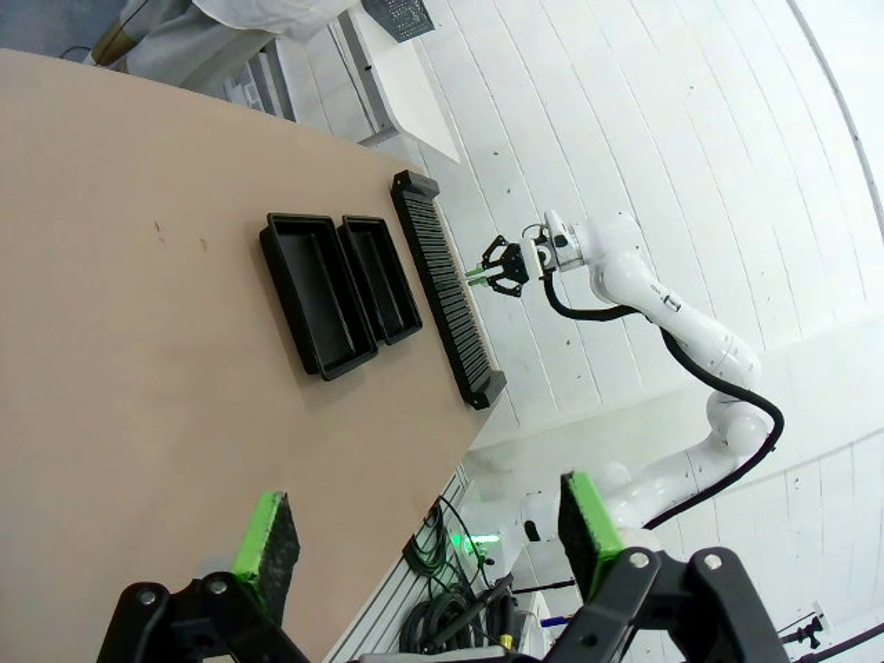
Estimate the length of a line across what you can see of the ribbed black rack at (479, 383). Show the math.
Physical size ≈ 47.1 cm
Edge pixels: (407, 171), (489, 404)
Apparent size = √((489 − 407)² + (404 − 171)²) = 247 px
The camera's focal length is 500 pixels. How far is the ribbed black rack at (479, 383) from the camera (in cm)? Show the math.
Distance = focal length × physical size ÷ apparent size = 500 × 47.1 ÷ 247 = 95.3 cm
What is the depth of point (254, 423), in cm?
42.8
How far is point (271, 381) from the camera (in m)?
0.468
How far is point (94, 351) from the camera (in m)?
0.293
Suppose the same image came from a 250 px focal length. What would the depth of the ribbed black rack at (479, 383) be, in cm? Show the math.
Distance = focal length × physical size ÷ apparent size = 250 × 47.1 ÷ 247 = 47.7 cm
